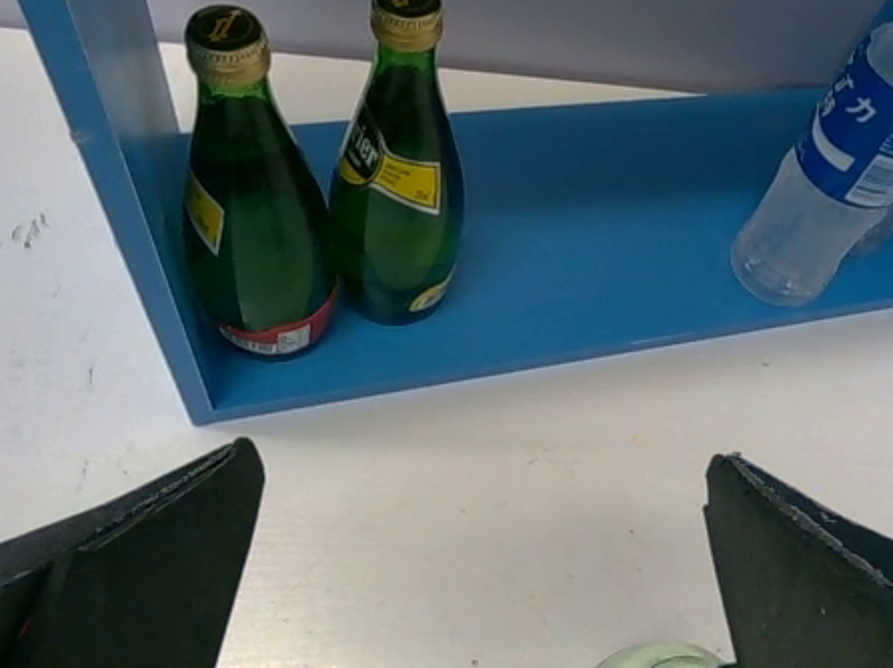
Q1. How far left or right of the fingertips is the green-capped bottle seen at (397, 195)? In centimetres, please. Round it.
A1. 5 cm left.

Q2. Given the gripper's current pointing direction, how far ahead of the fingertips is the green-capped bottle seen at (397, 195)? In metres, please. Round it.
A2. The green-capped bottle seen at (397, 195) is 0.21 m ahead.

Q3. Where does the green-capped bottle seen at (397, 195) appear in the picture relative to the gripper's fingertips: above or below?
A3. The green-capped bottle seen at (397, 195) appears above the gripper's fingertips in the picture.

